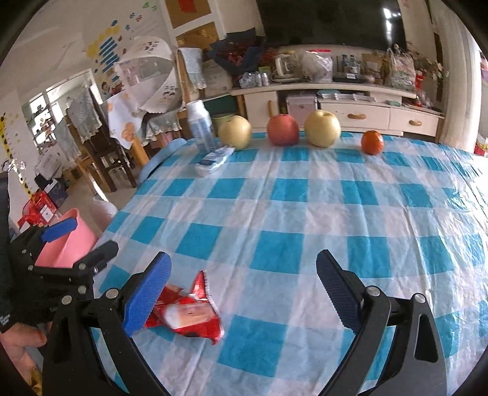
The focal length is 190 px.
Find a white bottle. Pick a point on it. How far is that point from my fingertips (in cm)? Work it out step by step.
Where the fingertips would meet: pixel (246, 253), depth ≈ 12.9 cm
White bottle: pixel (199, 118), depth ≈ 39.4 cm
Ahead = object depth - fingertip depth = 39.4 - 12.9 = 26.5 cm
Right of the fingertips ≈ -10.8 cm
Down from the fingertips ≈ -22.7 cm
Distance = √(ahead² + right² + down²) = √(26.5² + (-10.8)² + (-22.7)²) = 36.5 cm
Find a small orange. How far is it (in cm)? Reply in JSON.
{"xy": [371, 140], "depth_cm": 30.0}
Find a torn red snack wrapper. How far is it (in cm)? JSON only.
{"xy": [190, 314], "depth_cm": 15.2}
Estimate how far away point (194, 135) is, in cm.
42.5
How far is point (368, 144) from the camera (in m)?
0.309
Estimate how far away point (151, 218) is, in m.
0.314
